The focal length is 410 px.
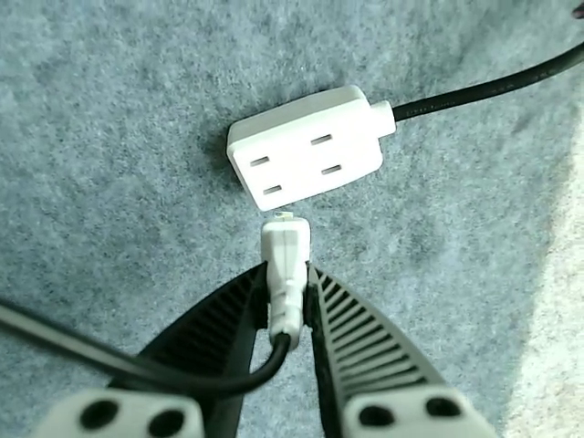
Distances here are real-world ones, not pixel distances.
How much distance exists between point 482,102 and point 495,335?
0.443ft

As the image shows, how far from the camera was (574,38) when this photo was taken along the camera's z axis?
155mm

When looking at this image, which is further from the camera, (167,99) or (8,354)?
(8,354)

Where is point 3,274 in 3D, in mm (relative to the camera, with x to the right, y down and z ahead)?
(-117, 22, 167)

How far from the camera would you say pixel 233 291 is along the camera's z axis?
0.117 meters

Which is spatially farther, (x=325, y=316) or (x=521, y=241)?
(x=521, y=241)

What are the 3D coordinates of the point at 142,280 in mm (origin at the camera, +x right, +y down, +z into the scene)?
(-65, 26, 179)

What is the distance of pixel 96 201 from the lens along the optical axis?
158mm

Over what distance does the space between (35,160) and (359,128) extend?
0.115 meters

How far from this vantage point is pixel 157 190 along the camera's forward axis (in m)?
0.160

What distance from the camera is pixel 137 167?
6.07 inches

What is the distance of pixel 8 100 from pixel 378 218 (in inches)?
5.69

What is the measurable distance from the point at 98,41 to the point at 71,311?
0.374ft

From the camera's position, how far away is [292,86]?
148 mm

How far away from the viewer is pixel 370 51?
146 millimetres

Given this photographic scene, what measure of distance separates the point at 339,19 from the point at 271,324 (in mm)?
102

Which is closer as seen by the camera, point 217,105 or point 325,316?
point 325,316

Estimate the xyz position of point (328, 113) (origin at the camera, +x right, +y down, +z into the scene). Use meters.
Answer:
(0.011, -0.034, 0.133)

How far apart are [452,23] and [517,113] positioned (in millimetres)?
49

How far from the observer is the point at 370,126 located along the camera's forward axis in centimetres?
13.6

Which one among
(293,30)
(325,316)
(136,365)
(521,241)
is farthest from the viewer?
(521,241)

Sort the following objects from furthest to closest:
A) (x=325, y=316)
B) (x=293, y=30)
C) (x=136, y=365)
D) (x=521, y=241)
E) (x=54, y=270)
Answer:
(x=521, y=241)
(x=54, y=270)
(x=293, y=30)
(x=325, y=316)
(x=136, y=365)

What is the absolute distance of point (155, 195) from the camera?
16.1cm
